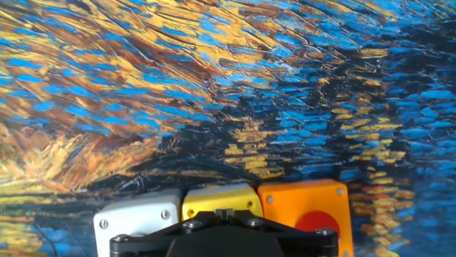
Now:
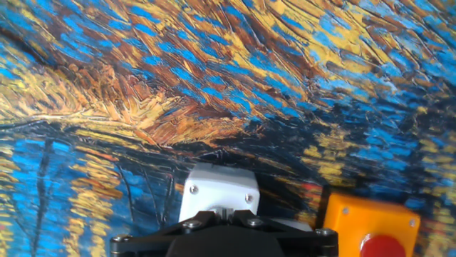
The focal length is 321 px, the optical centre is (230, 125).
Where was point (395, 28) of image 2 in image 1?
[272, 13]
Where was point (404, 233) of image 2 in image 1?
[333, 205]
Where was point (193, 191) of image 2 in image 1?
[104, 226]
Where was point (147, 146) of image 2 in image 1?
[61, 196]
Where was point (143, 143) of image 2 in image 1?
[56, 194]
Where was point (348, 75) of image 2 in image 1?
[243, 67]
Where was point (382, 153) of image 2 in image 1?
[299, 133]
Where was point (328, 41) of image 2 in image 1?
[214, 40]
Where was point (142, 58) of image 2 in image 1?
[33, 107]
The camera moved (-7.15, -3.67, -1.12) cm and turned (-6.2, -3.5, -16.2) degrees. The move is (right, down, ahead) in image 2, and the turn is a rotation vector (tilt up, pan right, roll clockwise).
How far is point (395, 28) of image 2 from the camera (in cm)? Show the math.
Match in image 1: (272, 13)
Lens distortion: small
Without the rotation = (272, 13) rotated by (6.2, 3.5, 16.2) degrees = (331, -9)
Disparity in x = 331 − 395 = -64 px
Pixels from centre = 331 − 230 = 101 px
Depth = (focal length × move right − pixels from centre × move ahead) ÷ disparity = (321 × (-7.15) − 101 × (-1.12)) ÷ (-64) = (-2295.15 − (-113.12)) ÷ (-64) = -2182.03 ÷ (-64) = 34.1 cm
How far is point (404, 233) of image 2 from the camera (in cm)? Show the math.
Match in image 1: (333, 205)
Lens distortion: small
Without the rotation = (333, 205) rotated by (6.2, 3.5, 16.2) degrees = (330, 198)
Disparity in x = 330 − 404 = -74 px
Pixels from centre = 330 − 230 = 100 px
Depth = (focal length × move right − pixels from centre × move ahead) ÷ disparity = (321 × (-7.15) − 100 × (-1.12)) ÷ (-74) = (-2295.15 − (-112)) ÷ (-74) = -2183.15 ÷ (-74) = 29.5 cm
